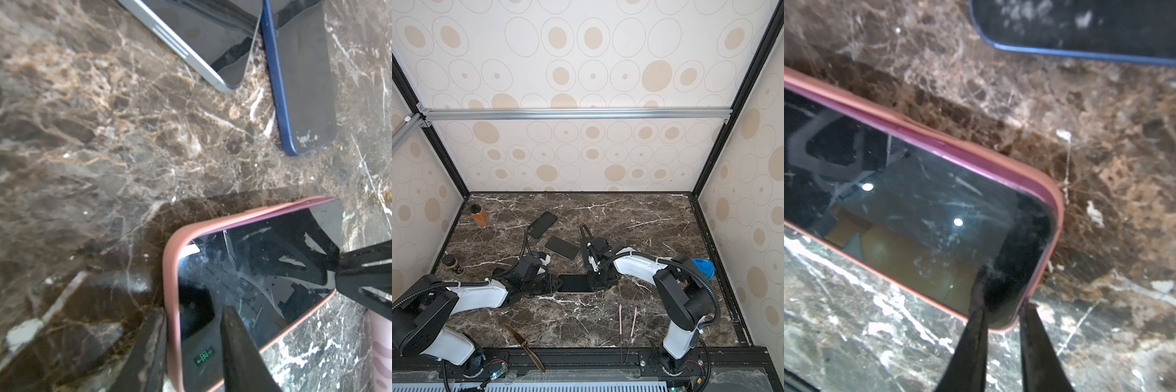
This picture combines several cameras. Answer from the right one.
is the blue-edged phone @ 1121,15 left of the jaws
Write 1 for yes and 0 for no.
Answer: 0
